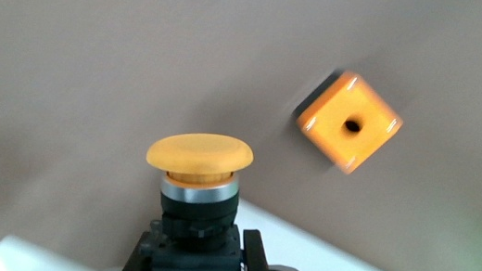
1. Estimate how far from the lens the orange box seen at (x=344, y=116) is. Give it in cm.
37.6 cm
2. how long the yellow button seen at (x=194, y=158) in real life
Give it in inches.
1.5 in
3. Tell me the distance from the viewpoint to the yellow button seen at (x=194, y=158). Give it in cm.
12.8 cm
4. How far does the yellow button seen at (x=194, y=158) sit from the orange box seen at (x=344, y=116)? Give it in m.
0.284 m
